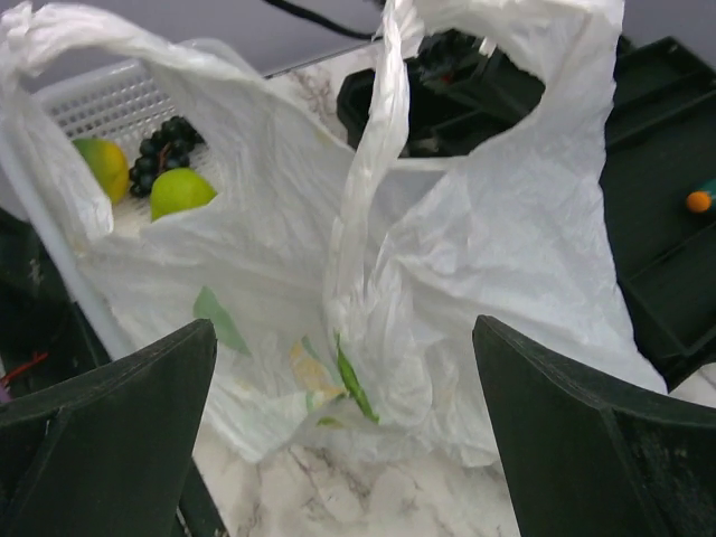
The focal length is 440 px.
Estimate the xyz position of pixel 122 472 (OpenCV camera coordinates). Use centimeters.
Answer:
(-5.0, 4.3, 9.2)

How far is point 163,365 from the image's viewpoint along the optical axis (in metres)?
0.111

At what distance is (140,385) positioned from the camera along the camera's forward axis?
9.9cm

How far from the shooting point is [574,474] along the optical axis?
0.267 feet

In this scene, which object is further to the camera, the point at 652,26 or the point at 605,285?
the point at 652,26

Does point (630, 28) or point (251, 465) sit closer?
point (251, 465)

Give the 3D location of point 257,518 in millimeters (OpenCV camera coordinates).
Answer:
(-89, 214, 376)

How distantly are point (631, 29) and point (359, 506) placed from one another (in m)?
0.683

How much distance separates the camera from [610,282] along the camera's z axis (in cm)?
23.8

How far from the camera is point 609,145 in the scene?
0.358 metres

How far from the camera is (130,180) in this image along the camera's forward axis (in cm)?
49.9

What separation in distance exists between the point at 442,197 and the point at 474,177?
20 mm

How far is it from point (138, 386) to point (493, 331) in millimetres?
95

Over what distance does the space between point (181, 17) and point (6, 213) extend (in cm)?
36.5

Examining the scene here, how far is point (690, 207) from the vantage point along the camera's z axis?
0.346 m

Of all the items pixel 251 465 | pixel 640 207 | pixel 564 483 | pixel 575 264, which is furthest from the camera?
pixel 251 465

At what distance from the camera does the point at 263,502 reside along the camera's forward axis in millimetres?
382
